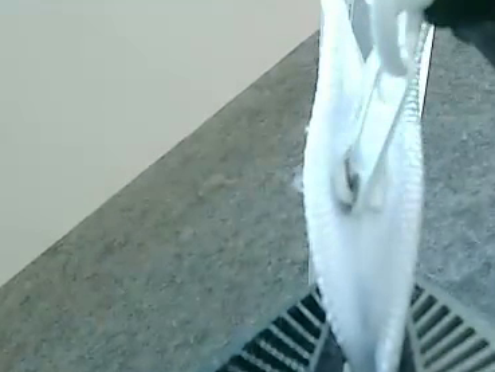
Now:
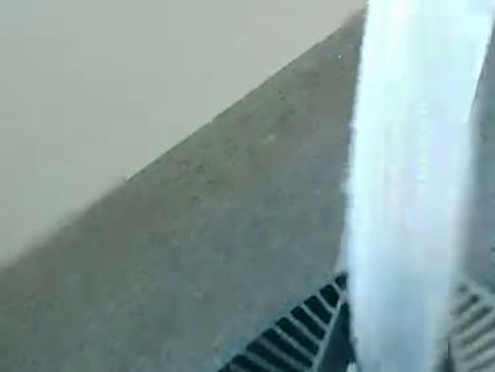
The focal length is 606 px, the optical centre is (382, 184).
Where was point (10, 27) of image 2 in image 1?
out of view
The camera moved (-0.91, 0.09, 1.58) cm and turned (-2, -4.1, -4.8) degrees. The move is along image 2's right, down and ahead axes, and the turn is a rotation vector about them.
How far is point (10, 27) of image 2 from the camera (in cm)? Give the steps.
Same point in image 1: out of view, so can't triangulate
Estimated depth ≈ 44.2 cm
